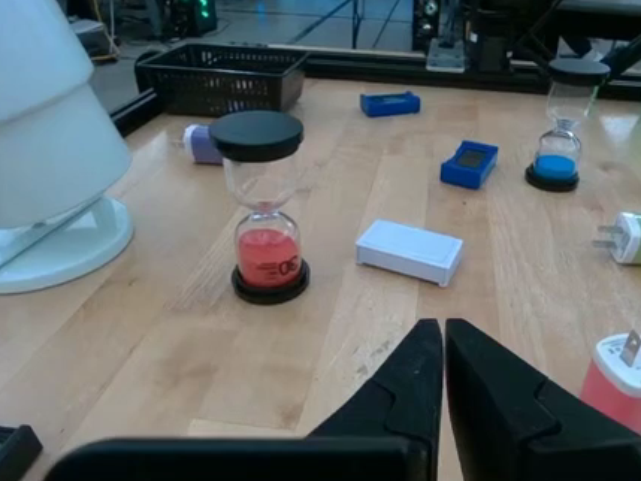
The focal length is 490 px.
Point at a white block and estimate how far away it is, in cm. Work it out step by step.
Pixel: (405, 250)
Edges: (359, 237), (455, 264)
Size in the image = √((455 - 359)² + (264 - 237)²) = 100 px
Actual size ≈ 6.3 cm
Depth = focal length × actual size / size in the image = 490 × 6.3 / 100 = 30.9 cm
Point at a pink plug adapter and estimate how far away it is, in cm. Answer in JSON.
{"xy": [631, 381], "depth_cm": 19.4}
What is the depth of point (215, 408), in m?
0.217
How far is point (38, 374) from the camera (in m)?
0.228
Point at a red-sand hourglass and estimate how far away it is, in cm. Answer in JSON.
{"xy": [256, 135], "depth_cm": 22.9}
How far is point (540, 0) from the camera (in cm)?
60.5
